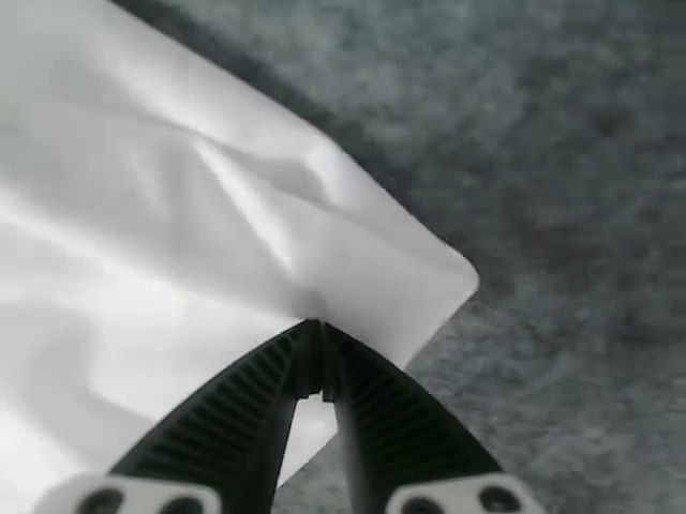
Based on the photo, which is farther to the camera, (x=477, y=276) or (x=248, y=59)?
(x=477, y=276)

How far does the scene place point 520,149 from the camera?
0.334ft

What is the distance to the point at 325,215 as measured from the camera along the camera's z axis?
4.26 inches

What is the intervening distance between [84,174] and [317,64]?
0.194 ft

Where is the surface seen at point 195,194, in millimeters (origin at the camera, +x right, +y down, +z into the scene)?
(-36, -15, 111)

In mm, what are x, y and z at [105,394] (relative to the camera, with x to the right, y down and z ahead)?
(-77, 42, 150)

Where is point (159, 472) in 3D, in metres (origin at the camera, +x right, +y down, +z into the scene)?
(-0.032, 0.035, 0.079)

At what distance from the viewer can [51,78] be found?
0.324ft

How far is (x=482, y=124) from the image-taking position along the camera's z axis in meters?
0.100

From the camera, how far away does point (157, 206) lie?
113mm

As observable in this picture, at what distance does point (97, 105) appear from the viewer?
102 millimetres

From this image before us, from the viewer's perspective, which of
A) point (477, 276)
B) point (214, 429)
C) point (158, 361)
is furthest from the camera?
point (158, 361)

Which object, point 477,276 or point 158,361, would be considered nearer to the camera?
point 477,276

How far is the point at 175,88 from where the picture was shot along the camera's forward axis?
0.099 metres

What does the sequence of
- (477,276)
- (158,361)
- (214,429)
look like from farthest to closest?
(158,361), (477,276), (214,429)

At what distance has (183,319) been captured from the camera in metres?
0.132

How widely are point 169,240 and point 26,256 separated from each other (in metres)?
0.038

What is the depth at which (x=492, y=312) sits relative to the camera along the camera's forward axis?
124 mm

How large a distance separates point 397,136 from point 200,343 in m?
0.080

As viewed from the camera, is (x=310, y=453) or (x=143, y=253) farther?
(x=310, y=453)

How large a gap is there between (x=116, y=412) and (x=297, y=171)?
0.104 m

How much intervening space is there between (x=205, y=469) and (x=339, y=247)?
5.4 cm

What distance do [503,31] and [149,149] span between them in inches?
3.00
